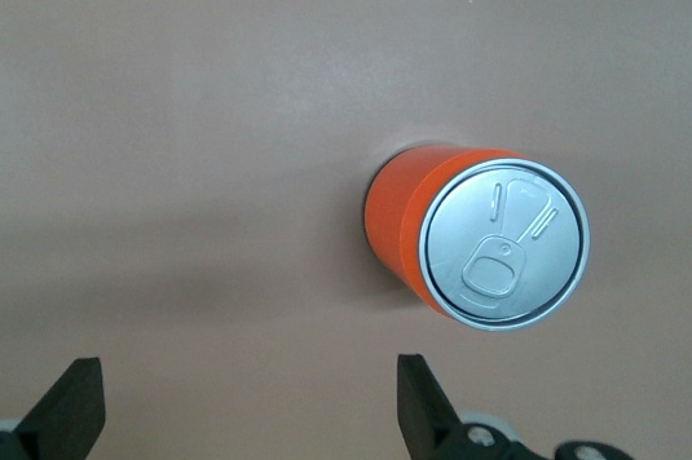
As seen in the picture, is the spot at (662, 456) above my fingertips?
no
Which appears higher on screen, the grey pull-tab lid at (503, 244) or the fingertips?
the grey pull-tab lid at (503, 244)
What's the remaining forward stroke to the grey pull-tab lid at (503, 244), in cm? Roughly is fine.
29 centimetres
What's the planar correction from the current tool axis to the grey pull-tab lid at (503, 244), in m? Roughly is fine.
0.22 metres to the right, 0.03 metres down
